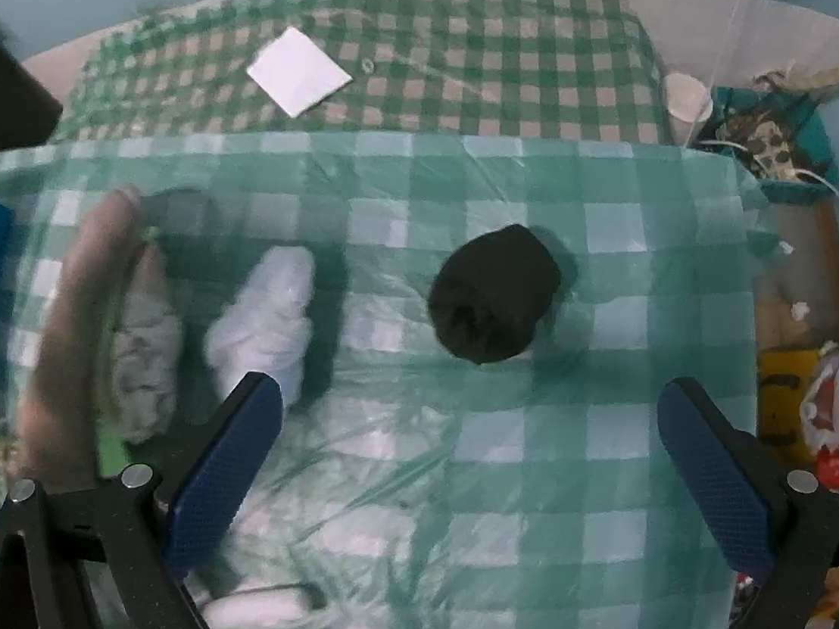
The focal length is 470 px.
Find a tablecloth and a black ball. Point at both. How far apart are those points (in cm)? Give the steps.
Tablecloth: pixel (562, 478), depth ~ 21.8 cm
Black ball: pixel (494, 294), depth ~ 21.9 cm
Offset in the image plane ~ 10.5 cm
Depth offset = 21.9 - 21.8 = 0.1 cm
Distance = sqrt(offset in the image plane**2 + depth offset**2) = sqrt(10.5**2 + 0.1**2) = 10.5 cm
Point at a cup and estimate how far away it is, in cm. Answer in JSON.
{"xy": [687, 97], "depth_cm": 80.7}
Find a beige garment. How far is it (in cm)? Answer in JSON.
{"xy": [79, 334], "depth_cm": 18.6}
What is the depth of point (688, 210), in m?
0.26
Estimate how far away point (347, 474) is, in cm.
22.0
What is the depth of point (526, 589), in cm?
19.8
